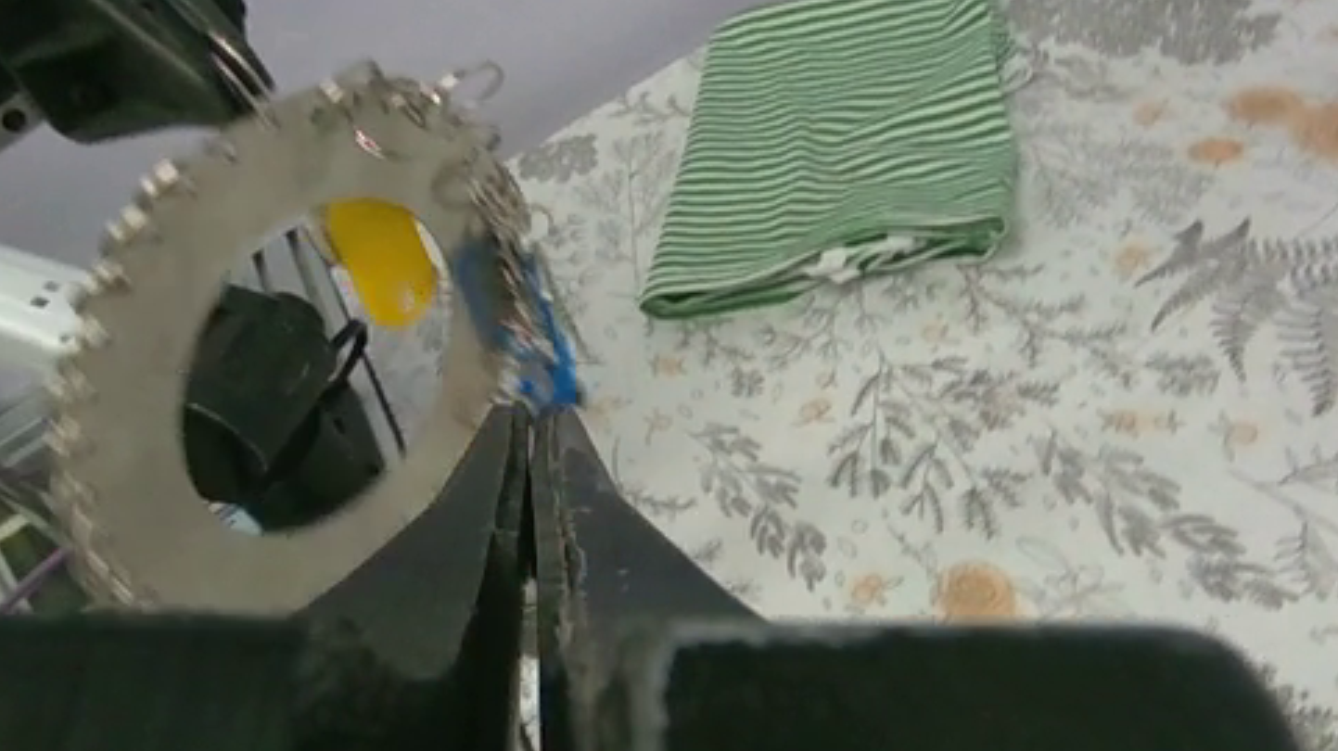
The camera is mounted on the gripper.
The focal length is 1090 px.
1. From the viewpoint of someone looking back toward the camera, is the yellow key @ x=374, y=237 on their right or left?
right
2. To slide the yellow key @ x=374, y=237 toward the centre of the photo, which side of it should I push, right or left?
left
